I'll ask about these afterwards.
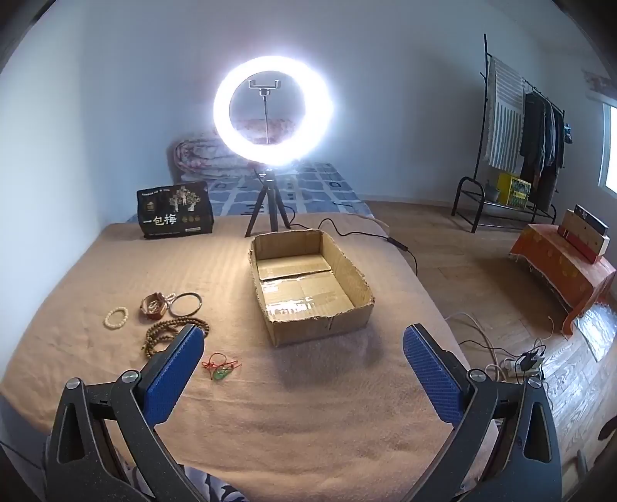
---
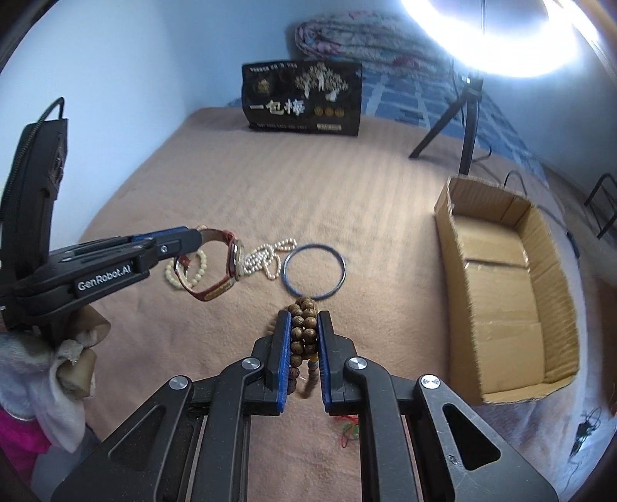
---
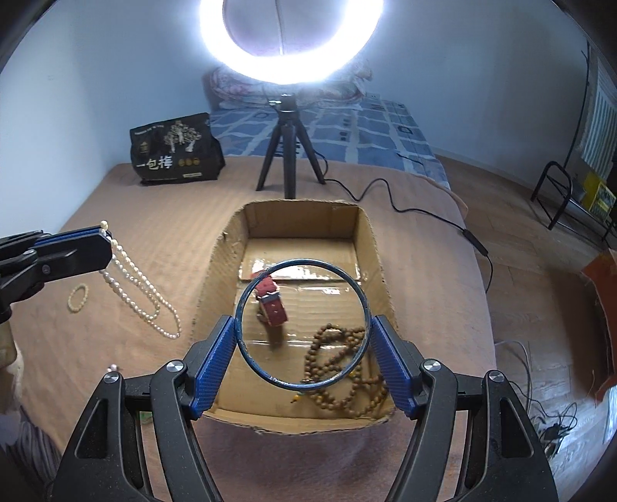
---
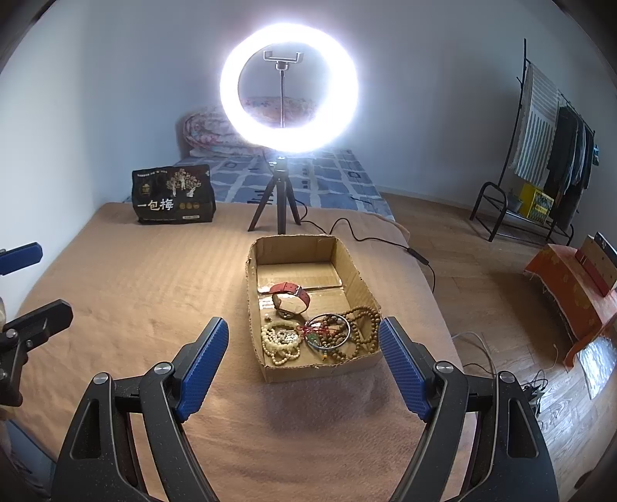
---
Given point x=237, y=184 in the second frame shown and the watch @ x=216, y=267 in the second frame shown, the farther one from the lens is point x=237, y=184 in the second frame shown.
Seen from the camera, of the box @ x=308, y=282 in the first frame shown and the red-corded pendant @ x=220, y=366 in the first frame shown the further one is the box.
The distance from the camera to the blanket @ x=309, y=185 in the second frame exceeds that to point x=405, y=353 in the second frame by 138 mm.
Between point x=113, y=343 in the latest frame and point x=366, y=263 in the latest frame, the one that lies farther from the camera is point x=366, y=263 in the latest frame.
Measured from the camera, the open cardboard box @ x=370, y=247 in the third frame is 266 mm away.
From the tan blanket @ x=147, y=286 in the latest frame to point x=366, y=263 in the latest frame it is 461 mm.
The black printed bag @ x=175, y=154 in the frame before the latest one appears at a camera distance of 437 mm.
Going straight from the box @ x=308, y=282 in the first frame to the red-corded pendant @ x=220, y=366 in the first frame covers 240 mm.
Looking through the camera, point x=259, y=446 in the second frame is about 164 mm away.
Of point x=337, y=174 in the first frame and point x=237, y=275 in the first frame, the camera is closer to point x=237, y=275 in the first frame.
